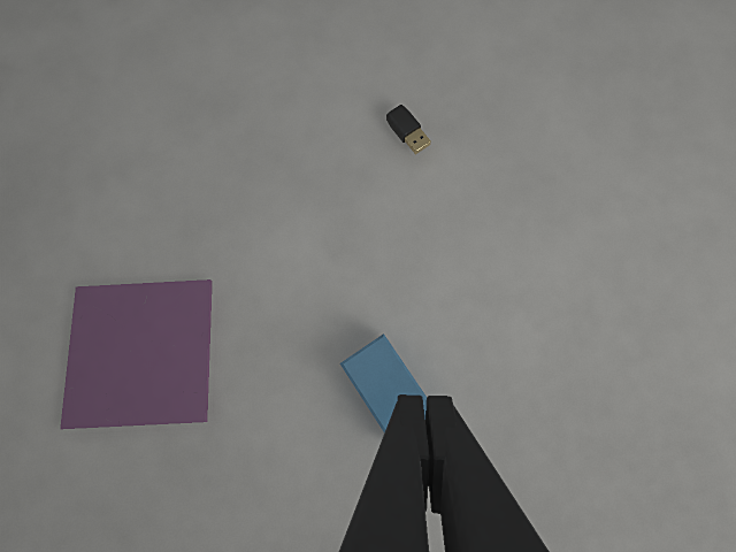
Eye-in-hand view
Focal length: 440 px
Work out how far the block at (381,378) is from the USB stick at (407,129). 6.0 inches.
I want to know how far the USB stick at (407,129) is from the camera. 10.9 inches.
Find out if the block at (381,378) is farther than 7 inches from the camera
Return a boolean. True
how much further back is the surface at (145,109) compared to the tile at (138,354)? 1.6 inches.
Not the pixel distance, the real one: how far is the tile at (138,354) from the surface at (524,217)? 9.6 inches.
